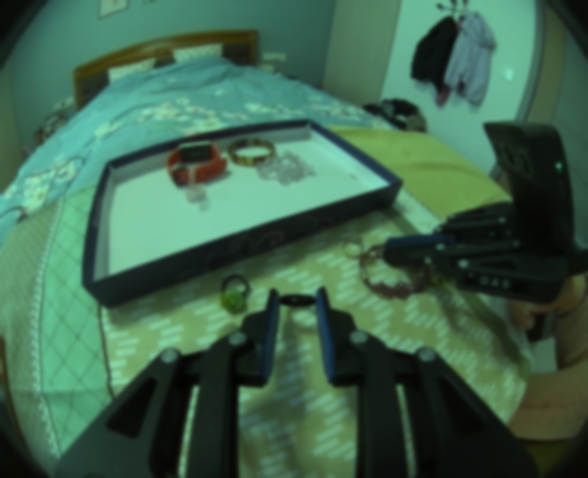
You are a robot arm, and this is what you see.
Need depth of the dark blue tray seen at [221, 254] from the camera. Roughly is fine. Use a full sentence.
The distance between the camera and the dark blue tray seen at [221, 254] comes out to 15 centimetres.
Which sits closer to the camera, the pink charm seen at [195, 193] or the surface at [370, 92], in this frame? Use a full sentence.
The nearer to the camera, of the pink charm seen at [195, 193] and the surface at [370, 92], is the pink charm seen at [195, 193].
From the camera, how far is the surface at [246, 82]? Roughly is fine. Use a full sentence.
The distance from the camera to the surface at [246, 82] is 103 centimetres.
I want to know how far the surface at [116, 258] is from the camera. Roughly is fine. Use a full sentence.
The surface at [116, 258] sits 15 centimetres from the camera.
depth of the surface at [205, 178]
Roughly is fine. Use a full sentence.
Seen from the camera, the surface at [205, 178] lies at a depth of 22 centimetres.
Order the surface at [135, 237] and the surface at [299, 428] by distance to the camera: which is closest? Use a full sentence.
Looking at the surface at [135, 237] and the surface at [299, 428], the camera sits closer to the surface at [299, 428].
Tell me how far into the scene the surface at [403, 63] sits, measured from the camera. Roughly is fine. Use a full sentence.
Relative to the camera, the surface at [403, 63] sits at a depth of 131 centimetres.
